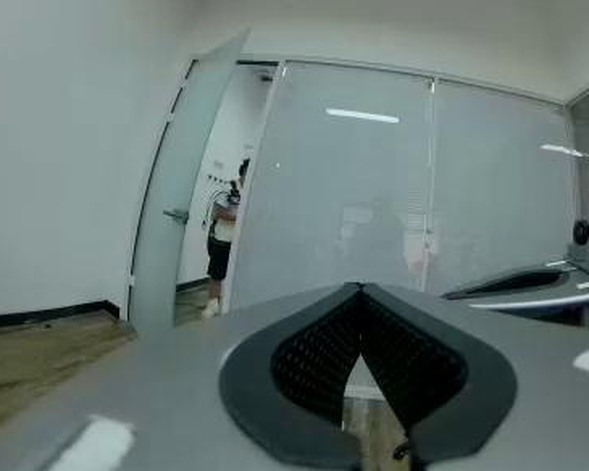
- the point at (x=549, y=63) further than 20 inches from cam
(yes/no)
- yes
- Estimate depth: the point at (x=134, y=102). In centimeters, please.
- Close to 160.1 centimeters.
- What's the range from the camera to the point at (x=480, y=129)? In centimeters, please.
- Roughly 118.8 centimeters from the viewpoint.
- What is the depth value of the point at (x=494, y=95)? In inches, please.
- I'd say 44.7 inches.
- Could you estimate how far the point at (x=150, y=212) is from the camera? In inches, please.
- Somewhere near 70.4 inches.
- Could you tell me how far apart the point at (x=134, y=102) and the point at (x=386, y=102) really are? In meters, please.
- About 1.878 meters.
